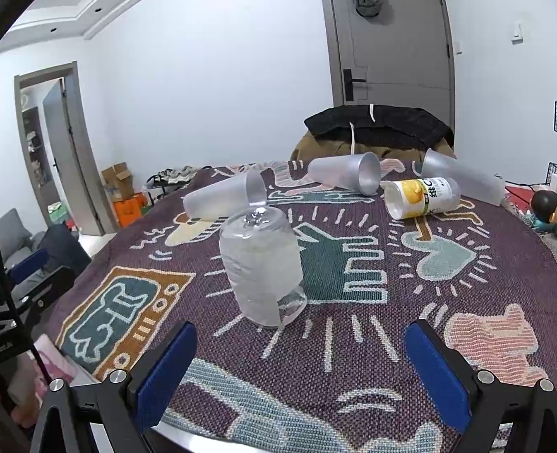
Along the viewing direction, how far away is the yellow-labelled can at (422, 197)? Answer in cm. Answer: 34.5 centimetres
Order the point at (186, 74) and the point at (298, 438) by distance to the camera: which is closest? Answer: the point at (298, 438)
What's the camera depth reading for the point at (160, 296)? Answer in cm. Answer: 29.8 centimetres
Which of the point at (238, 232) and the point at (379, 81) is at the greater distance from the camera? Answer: the point at (379, 81)
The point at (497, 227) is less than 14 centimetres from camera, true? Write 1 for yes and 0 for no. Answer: 0
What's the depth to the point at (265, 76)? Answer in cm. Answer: 162.9 centimetres
